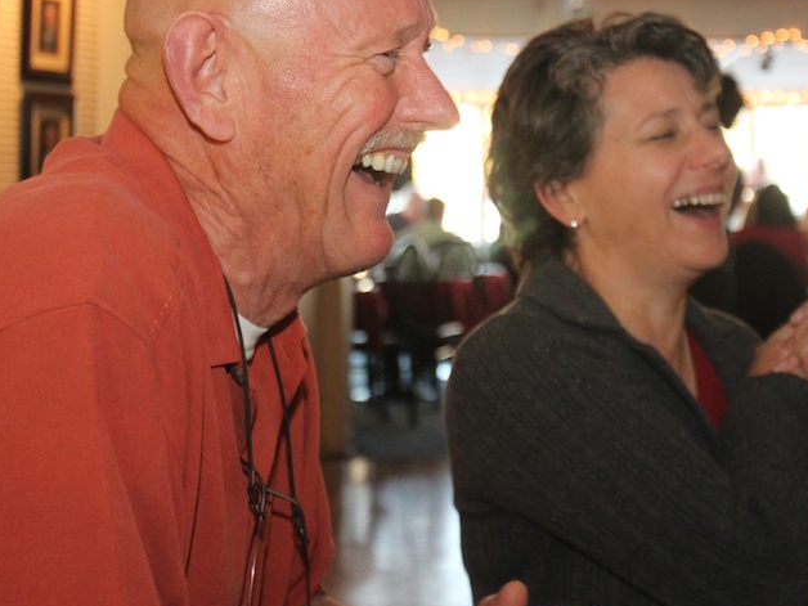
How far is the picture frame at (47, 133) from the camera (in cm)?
449.8
